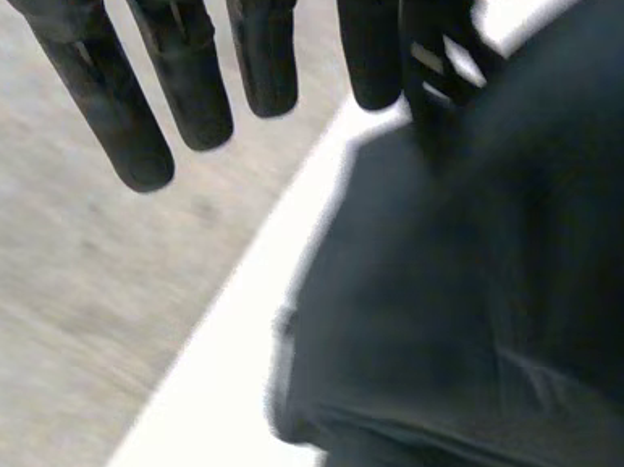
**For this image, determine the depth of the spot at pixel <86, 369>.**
Its depth is about 69.0 centimeters.

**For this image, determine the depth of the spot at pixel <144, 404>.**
Its depth is about 71.1 centimeters.

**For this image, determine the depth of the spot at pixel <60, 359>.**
Its depth is about 68.1 centimeters.

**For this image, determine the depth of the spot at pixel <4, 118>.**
Its depth is about 69.8 centimeters.

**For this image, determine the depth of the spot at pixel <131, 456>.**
Its depth is about 62.2 centimeters.

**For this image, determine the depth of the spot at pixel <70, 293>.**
Its depth is about 69.8 centimeters.

